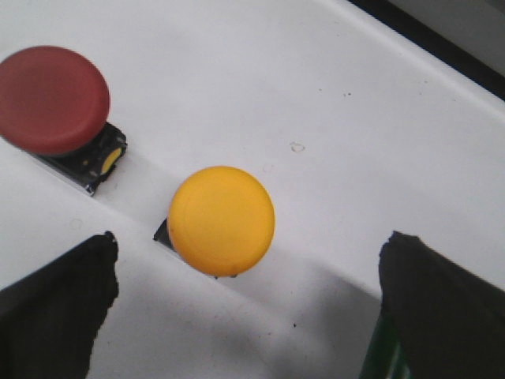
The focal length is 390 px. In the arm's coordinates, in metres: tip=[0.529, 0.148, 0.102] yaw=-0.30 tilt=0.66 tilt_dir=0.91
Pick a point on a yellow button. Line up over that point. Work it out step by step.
Yellow button: at (222, 217)
Where the gripper would land: (234, 282)
Gap right in the image ≈ -0.006 m
Gap up in the image ≈ 0.021 m
Image right, in the arm's axes = (cos(yaw), sin(yaw)) = (cos(-0.30), sin(-0.30)) = (0.955, -0.296)
Image up, in the arm's axes = (-sin(yaw), cos(yaw)) = (0.296, 0.955)
Move = gap right · image right + gap up · image up = -0.006 · (0.955, -0.296) + 0.021 · (0.296, 0.955) = (0.000, 0.022) m
New position = tip + move = (0.529, 0.148) + (0.000, 0.022) = (0.529, 0.170) m
Length of the move = √(0.000² + 0.022²) = 0.022 m
Lined up before the move (within 0.02 m)? 0.022 ≥ 0.02, so no
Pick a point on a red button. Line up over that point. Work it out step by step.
Red button: at (55, 100)
Where the gripper would land: (234, 282)
Gap right in the image ≈ -0.064 m
Gap up in the image ≈ 0.058 m
Image right, in the arm's axes = (cos(yaw), sin(yaw)) = (cos(-0.30), sin(-0.30)) = (0.955, -0.296)
Image up, in the arm's axes = (-sin(yaw), cos(yaw)) = (0.296, 0.955)
Move = gap right · image right + gap up · image up = -0.064 · (0.955, -0.296) + 0.058 · (0.296, 0.955) = (-0.044, 0.074) m
New position = tip + move = (0.529, 0.148) + (-0.044, 0.074) = (0.485, 0.222) m
Length of the move = √((-0.044)² + 0.074²) = 0.086 m
Lined up before the move (within 0.02 m)? 0.086 ≥ 0.02, so no
